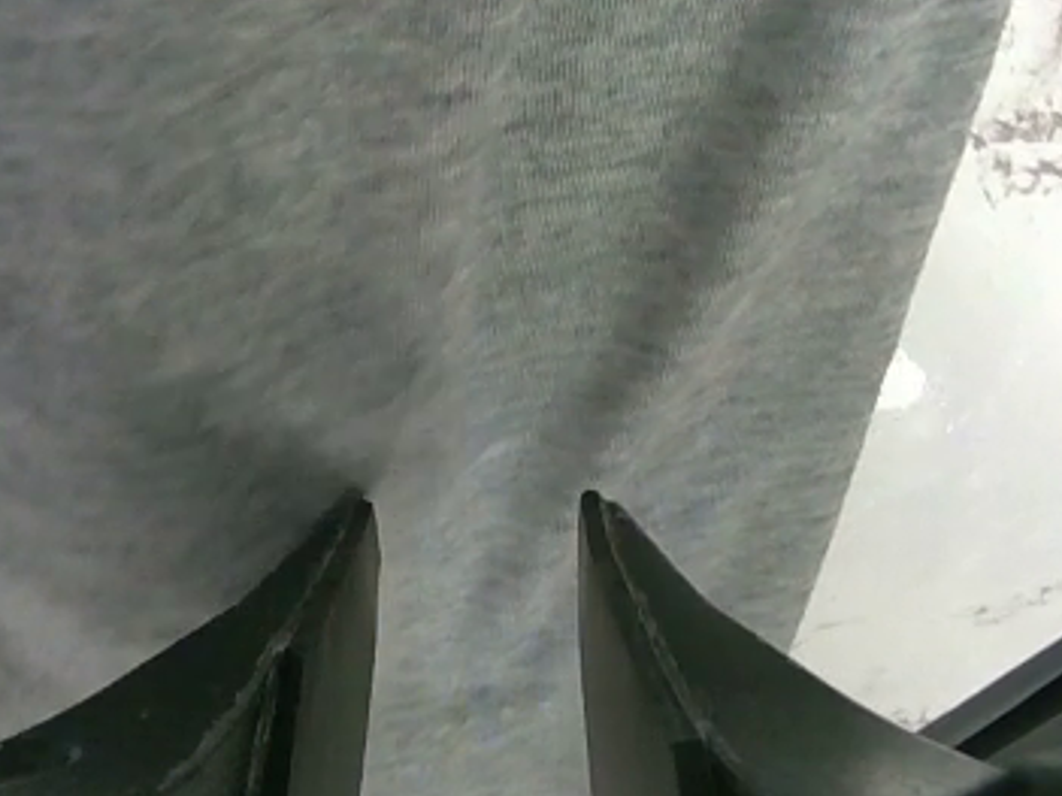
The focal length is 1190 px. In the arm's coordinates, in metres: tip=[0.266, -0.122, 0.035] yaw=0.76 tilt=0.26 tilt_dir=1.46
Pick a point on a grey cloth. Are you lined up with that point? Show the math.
Grey cloth: pixel (107, 107)
Spot straight below the gripper: (447, 435)
Offset right in the image ≈ -0.033 m
Offset up in the image ≈ 0.055 m
Image right, in the arm's axes = (cos(yaw), sin(yaw)) = (cos(0.76), sin(0.76)) = (0.725, 0.689)
Image up, in the arm's axes = (-sin(yaw), cos(yaw)) = (-0.689, 0.725)
Move = offset right * image right + offset up * image up = -0.033 * (0.725, 0.689) + 0.055 * (-0.689, 0.725) = (-0.062, 0.017) m
New position = tip + move = (0.266, -0.122) + (-0.062, 0.017) = (0.204, -0.105) m
Distance to move = sqrt((-0.062)^2 + 0.017^2) = 0.064 m
Lined up (within 0.02 m)? 0.064 >= 0.02, so no
